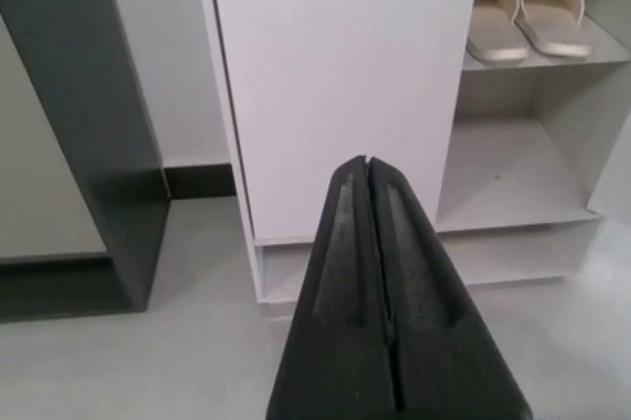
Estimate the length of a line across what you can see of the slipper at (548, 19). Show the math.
Physical span ≈ 7.7 cm
Edge pixels: (518, 17), (579, 22)
Span in pixels = sqrt((579 - 518)^2 + (22 - 17)^2) = 61 px
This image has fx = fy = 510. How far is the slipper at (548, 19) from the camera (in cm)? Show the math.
Distance from the camera = focal length * physical span / span in pixels = 510 * 7.7 / 61 = 64.4 cm
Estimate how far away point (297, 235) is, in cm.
66.2
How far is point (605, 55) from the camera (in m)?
0.606
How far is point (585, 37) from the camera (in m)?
0.609
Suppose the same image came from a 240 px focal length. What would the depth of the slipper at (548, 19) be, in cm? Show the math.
Distance from the camera = focal length * physical span / span in pixels = 240 * 7.7 / 61 = 30.3 cm
